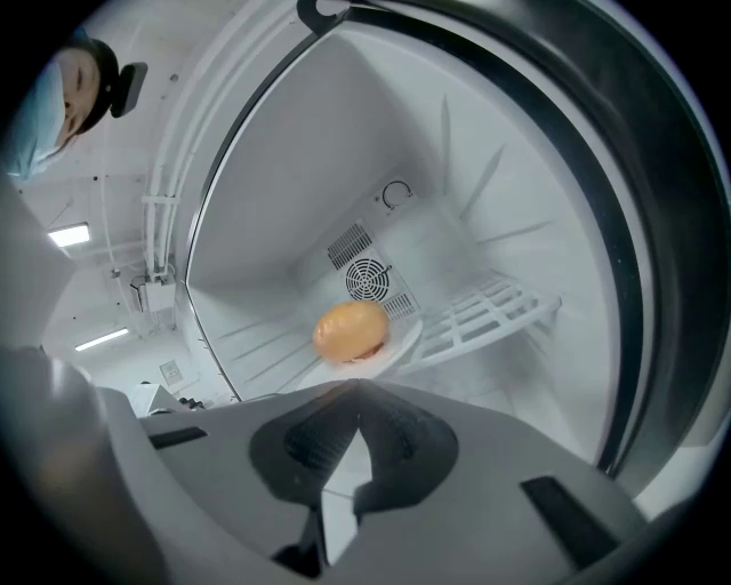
I want to know how far the round fan grille seen at (368, 278) is from the camera. I need it in centimeters.
30.1 centimetres

Tell me how far into the scene the spot at (385, 197) sits, measured from the camera. I need it in centimeters.
25.8 centimetres

Work out whether the spot at (294, 153) or the spot at (251, 269) is the more distant one.
the spot at (251, 269)

If you measured straight from the spot at (385, 197) to the round fan grille seen at (368, 278) with a ruler, what would you get? I need it in centimeters.
13.9 centimetres

Is the spot at (295, 328) at less than 10 centimetres from the camera?
no

Give me the depth of the spot at (489, 234). I need it in centimeters.
13.8 centimetres

